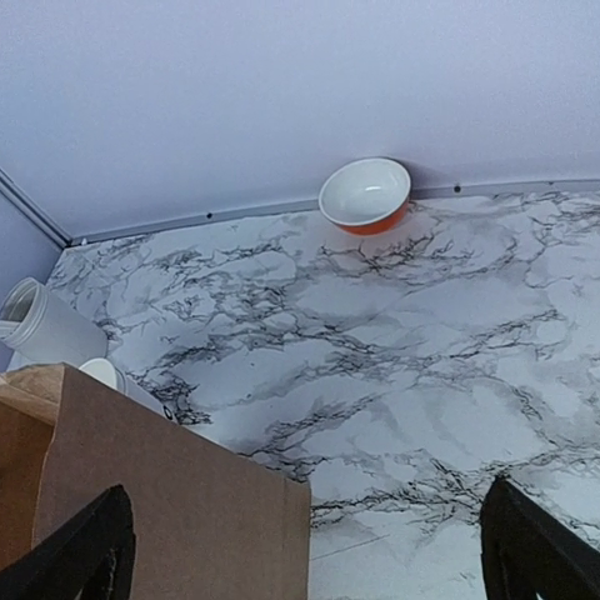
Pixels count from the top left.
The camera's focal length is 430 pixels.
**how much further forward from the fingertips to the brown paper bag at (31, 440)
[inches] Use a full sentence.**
The brown paper bag at (31, 440) lies ahead of the gripper tips, along the gripper axis, by 4 inches.

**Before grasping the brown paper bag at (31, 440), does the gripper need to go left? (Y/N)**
Y

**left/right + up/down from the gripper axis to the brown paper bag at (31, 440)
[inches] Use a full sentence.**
To line the gripper up with the brown paper bag at (31, 440) in its own frame, it should move 7 inches to the left and 4 inches down.

